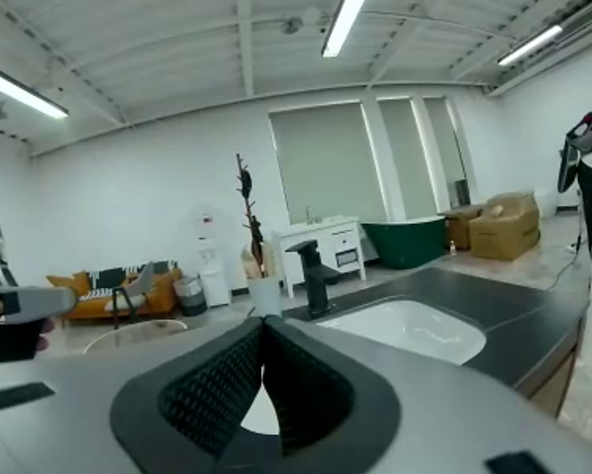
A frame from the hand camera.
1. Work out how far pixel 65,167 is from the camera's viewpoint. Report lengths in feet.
8.2
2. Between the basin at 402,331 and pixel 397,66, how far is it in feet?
13.1
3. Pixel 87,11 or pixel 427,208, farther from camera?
pixel 427,208
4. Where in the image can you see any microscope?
not found
